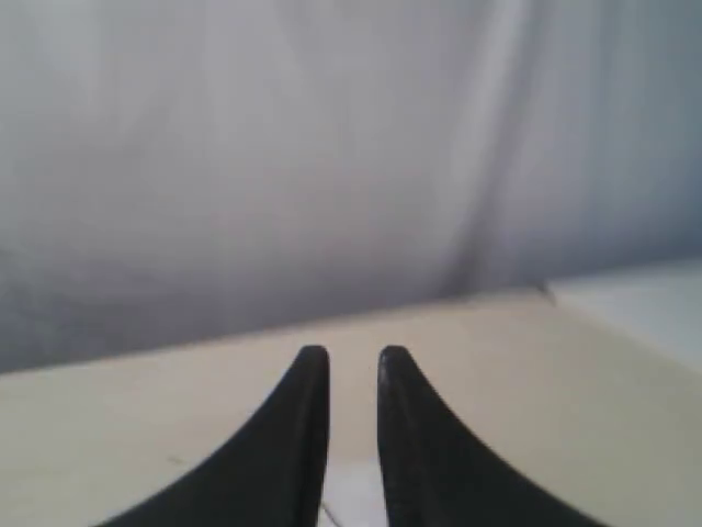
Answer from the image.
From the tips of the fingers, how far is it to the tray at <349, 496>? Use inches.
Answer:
16.7 inches
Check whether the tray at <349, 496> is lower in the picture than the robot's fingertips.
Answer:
yes
